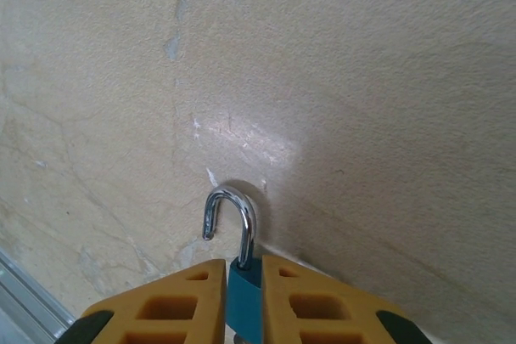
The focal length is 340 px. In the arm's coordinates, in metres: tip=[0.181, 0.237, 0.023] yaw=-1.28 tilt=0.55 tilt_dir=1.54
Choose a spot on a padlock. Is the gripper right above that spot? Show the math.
Padlock: pixel (246, 290)
Going straight down, the gripper lands at: (269, 246)
Error right in the image ≈ -0.002 m
Error up in the image ≈ -0.010 m
Image right, in the arm's axes = (cos(yaw), sin(yaw)) = (cos(-1.28), sin(-1.28)) = (0.287, -0.958)
Image up, in the arm's axes = (-sin(yaw), cos(yaw)) = (0.958, 0.287)
Move = error right * image right + error up * image up = -0.002 * (0.287, -0.958) + (-0.010) * (0.958, 0.287) = (-0.010, -0.001) m
New position = tip + move = (0.181, 0.237) + (-0.010, -0.001) = (0.171, 0.236) m
Length of the move = sqrt((-0.010)^2 + (-0.001)^2) = 0.010 m
Lined up (within 0.02 m)? 0.010 < 0.02, so yes
